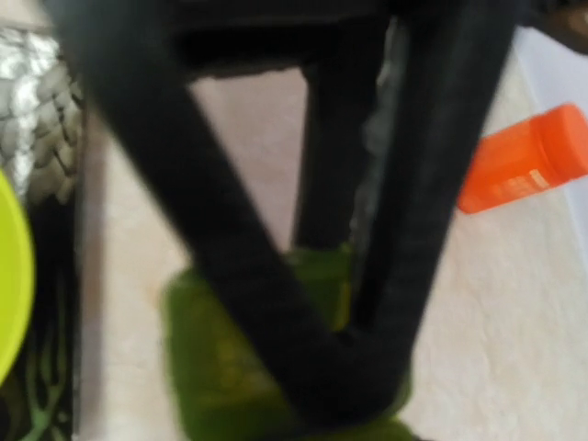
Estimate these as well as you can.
* **camera-to-spot at pixel (386, 163) distance:** 65 mm
* **shallower of the spot at pixel (57, 356) and the spot at pixel (403, 115):** the spot at pixel (403, 115)
* **the spot at pixel (101, 71) distance from lens:** 42 mm
* **camera range to the spot at pixel (412, 280):** 64 mm
